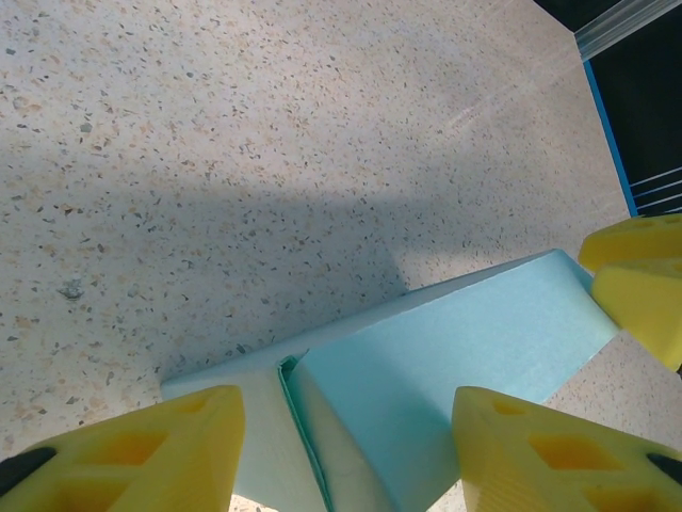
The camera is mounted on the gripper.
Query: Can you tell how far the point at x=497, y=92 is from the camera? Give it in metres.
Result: 0.426 m.
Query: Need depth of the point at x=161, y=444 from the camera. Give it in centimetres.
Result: 6.9 cm.
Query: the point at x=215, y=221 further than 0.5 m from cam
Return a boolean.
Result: False
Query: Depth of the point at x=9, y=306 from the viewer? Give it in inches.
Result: 5.8 in.
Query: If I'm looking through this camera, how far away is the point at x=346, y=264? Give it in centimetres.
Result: 24.4 cm.
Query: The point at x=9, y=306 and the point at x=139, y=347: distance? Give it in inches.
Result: 1.8 in.
